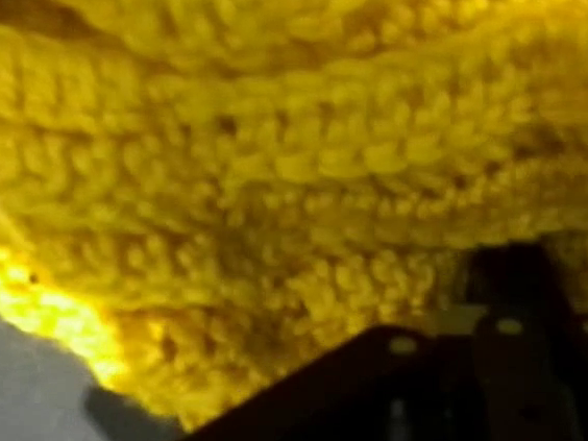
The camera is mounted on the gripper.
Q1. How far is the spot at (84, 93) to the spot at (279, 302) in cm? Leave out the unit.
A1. 4.8

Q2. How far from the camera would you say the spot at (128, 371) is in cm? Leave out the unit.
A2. 14.5

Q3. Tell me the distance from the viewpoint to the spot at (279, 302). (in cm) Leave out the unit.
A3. 13.8

